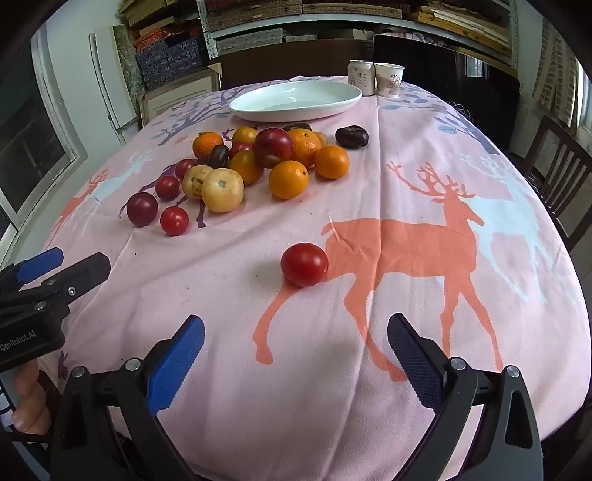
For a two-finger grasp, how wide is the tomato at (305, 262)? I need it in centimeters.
Probably around 3.0cm.
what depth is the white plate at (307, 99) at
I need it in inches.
It's about 15.9in away.
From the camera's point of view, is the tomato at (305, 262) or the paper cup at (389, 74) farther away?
It would be the paper cup.
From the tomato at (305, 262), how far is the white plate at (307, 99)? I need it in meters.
It comes to 0.423m.
